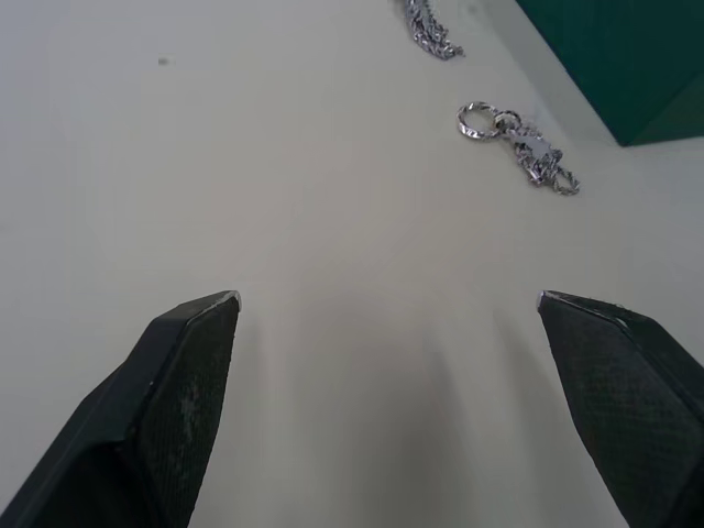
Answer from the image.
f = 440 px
Is point (685, 98) out past 91 mm from the camera?
Yes
Ranking point (647, 453) and point (493, 361) by distance from the camera, which comes out farther?
Point (493, 361)
Compute the norm of the vector from point (193, 365) to point (647, 453).
About 72 mm
How do point (624, 127) and point (193, 365) compare, which is closer to the camera?
Point (193, 365)
40 mm — is point (220, 404) closer than that to the camera?
No
What's the depth to point (446, 371)?
About 125 mm
